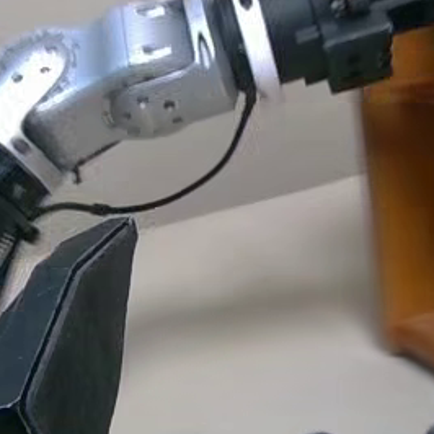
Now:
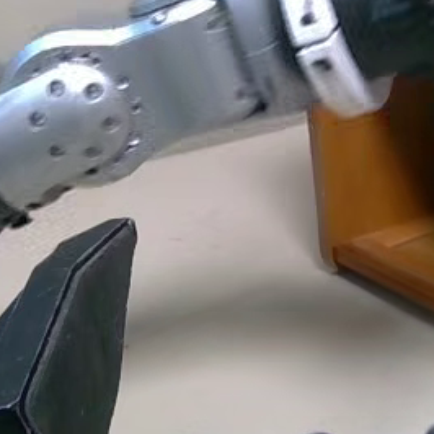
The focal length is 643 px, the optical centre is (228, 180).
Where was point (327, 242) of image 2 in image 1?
[386, 321]
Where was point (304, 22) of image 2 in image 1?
moved
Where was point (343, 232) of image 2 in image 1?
[402, 311]
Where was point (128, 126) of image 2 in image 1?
moved
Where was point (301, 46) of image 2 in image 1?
moved
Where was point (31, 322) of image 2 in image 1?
on the gripper
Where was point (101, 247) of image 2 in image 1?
on the gripper
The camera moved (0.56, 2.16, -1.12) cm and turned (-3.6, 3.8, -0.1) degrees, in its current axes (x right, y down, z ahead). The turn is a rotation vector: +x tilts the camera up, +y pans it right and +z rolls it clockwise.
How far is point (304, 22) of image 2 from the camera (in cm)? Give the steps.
Match in image 1: it moved, so can't triangulate
Depth ~ 17.2 cm
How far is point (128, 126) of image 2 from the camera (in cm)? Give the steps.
Match in image 1: it moved, so can't triangulate
Depth ~ 20.1 cm
